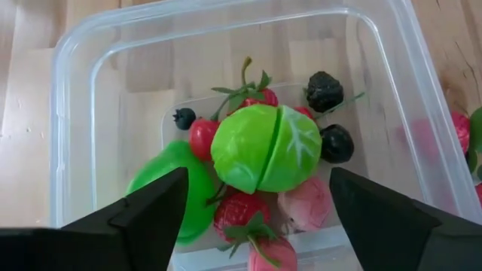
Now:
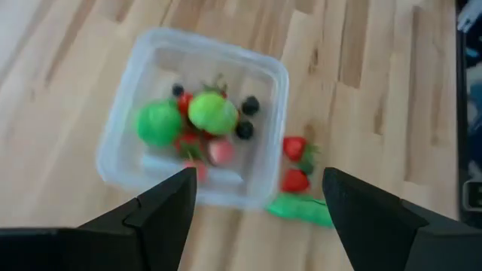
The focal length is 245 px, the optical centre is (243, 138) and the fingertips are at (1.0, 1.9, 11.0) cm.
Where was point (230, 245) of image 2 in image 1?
out of view
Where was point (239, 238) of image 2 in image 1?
out of view
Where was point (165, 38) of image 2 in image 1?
[118, 33]
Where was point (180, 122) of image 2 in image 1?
[210, 187]
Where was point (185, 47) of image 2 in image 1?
[165, 33]
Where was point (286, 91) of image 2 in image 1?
[413, 29]
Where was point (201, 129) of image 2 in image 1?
[255, 192]
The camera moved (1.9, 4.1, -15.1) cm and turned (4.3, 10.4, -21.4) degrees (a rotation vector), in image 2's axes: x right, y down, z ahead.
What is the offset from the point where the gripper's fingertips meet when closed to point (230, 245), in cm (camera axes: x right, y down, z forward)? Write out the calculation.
Match in image 1: out of view, so can't triangulate
Estimated depth ~ 28.7 cm
Right of the camera = (x - centre x) * depth / focal length = (230 - 243) * 28.7 / 245 = -1.5 cm
Down from the camera = (y - centre y) * depth / focal length = (245 - 138) * 28.7 / 245 = 12.5 cm
From the fingertips = (right, down, depth) - fingertips = (-1.5, 12.5, 28.7) - (1.0, 1.9, 11.0) = (-2.5, 10.6, 17.7) cm
Between the fingers? no
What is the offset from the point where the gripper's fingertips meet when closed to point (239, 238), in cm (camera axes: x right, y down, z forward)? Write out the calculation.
Match in image 1: out of view, so can't triangulate
Estimated depth ~ 29.1 cm
Right of the camera = (x - centre x) * depth / focal length = (239 - 243) * 29.1 / 245 = -0.5 cm
Down from the camera = (y - centre y) * depth / focal length = (238 - 138) * 29.1 / 245 = 11.9 cm
From the fingertips = (right, down, depth) - fingertips = (-0.5, 11.9, 29.1) - (1.0, 1.9, 11.0) = (-1.5, 10.0, 18.1) cm
Between the fingers? no
